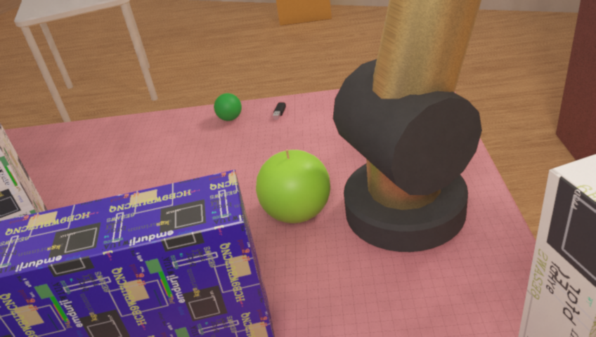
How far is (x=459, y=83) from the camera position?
2072mm

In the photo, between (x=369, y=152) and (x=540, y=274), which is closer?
(x=540, y=274)

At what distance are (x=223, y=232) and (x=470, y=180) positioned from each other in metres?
0.334

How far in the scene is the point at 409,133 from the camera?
0.419 m

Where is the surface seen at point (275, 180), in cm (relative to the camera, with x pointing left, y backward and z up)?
(2.2, -51.2, -1.2)

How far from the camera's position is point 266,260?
1.686ft

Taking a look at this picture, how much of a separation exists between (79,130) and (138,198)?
47.6 centimetres

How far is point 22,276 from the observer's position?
329mm

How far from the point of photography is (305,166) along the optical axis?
1.698ft

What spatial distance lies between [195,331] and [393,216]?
21.0 cm

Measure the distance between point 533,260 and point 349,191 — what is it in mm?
264

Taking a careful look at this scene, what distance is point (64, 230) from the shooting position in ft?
1.164

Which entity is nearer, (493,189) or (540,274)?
(540,274)

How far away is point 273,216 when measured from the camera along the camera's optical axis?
53.1 cm

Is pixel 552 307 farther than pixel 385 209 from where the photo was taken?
No

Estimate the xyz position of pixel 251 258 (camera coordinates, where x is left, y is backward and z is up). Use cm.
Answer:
(3.2, -35.7, -6.2)

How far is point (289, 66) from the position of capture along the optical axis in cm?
241.1
